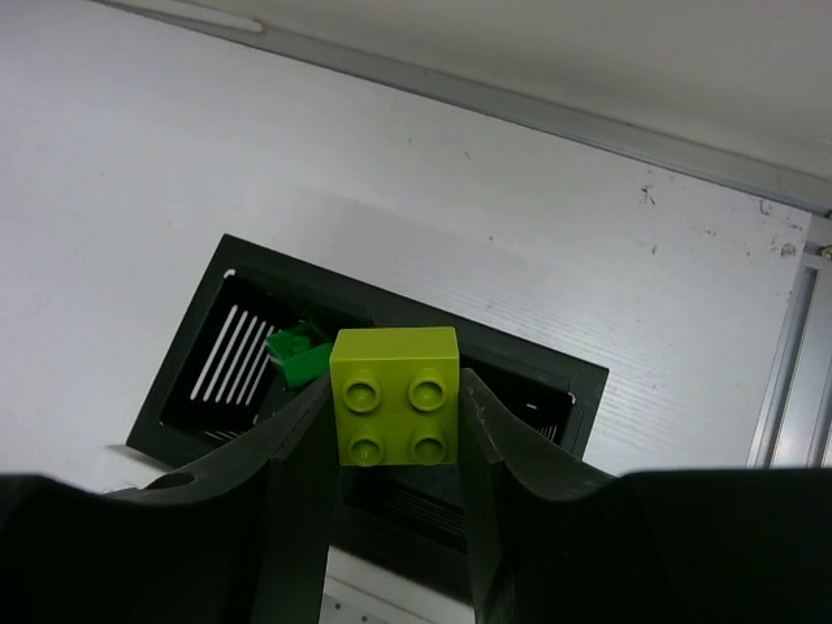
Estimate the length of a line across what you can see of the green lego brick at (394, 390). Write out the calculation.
Real span ≈ 3.7 cm
Edge pixels: (393, 329), (396, 465)
Span in pixels = √((396 - 393)² + (465 - 329)²) = 136 px
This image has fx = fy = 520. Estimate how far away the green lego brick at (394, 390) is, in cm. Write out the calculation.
Distance from the camera = focal length × real span / span in pixels = 520 × 3.7 / 136 = 14.1 cm
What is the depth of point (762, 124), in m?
0.35
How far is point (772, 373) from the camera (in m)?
0.33
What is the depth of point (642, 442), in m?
0.33
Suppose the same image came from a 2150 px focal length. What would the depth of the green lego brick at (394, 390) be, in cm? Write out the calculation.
Distance from the camera = focal length × real span / span in pixels = 2150 × 3.7 / 136 = 58.5 cm
